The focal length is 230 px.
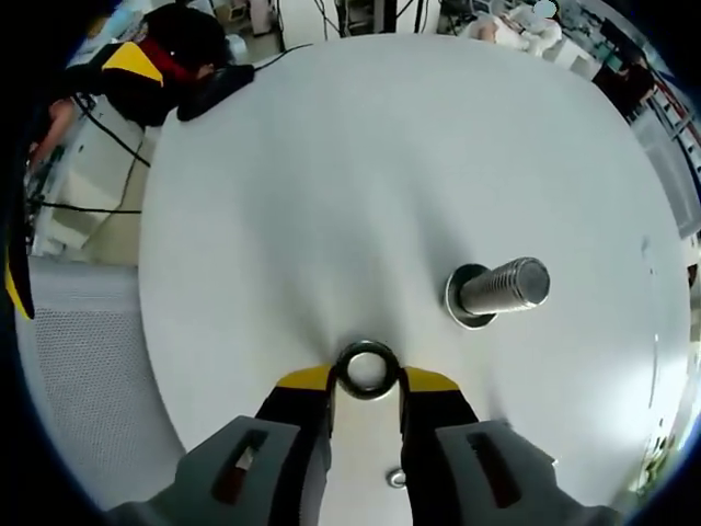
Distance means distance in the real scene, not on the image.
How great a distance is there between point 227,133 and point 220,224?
106mm

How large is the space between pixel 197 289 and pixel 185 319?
26mm

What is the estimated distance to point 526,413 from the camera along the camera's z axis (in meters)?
0.11

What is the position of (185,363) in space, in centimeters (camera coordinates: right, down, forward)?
(-13.0, 7.1, 12.9)

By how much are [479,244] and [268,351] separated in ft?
0.49

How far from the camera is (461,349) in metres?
0.12

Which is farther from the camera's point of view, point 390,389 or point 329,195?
point 329,195

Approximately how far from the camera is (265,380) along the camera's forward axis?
0.411 ft

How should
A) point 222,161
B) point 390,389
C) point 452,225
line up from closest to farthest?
1. point 390,389
2. point 452,225
3. point 222,161

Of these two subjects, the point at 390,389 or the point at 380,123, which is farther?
the point at 380,123

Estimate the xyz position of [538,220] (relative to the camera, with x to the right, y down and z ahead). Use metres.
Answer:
(0.142, -0.038, 0.141)

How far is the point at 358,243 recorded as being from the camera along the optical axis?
14.2cm

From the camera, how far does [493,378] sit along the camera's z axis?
0.12m

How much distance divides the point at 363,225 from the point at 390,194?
0.03m

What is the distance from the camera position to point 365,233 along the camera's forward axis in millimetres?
143

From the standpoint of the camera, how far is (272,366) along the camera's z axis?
0.13 m

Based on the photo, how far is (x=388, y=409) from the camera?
119mm

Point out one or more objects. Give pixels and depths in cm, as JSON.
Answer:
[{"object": "large upright bolt", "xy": [505, 286], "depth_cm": 7.3}, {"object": "large washer", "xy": [365, 369], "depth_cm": 12.5}]
